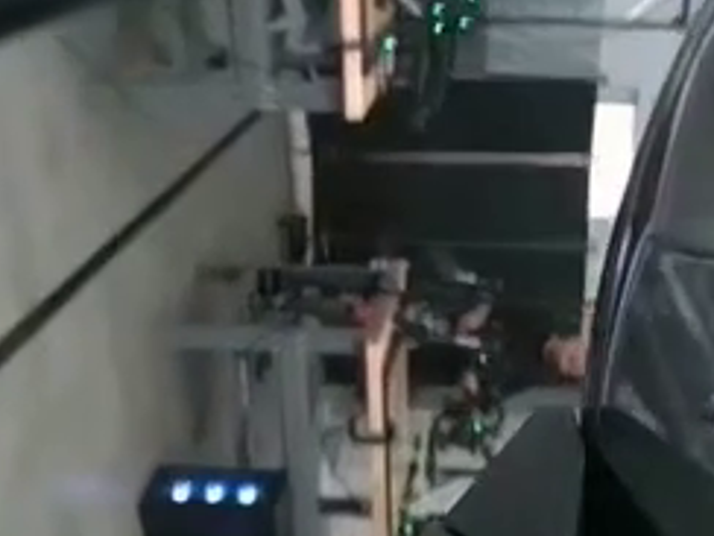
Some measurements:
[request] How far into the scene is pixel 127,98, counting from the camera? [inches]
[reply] 135.7 in
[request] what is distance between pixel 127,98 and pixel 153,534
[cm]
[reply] 161.2 cm
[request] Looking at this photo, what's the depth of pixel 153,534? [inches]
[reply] 145.4 in
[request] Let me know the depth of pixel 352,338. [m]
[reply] 3.567 m
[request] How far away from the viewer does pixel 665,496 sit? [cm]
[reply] 7.7 cm
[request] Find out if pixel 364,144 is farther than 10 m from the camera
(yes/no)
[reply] no
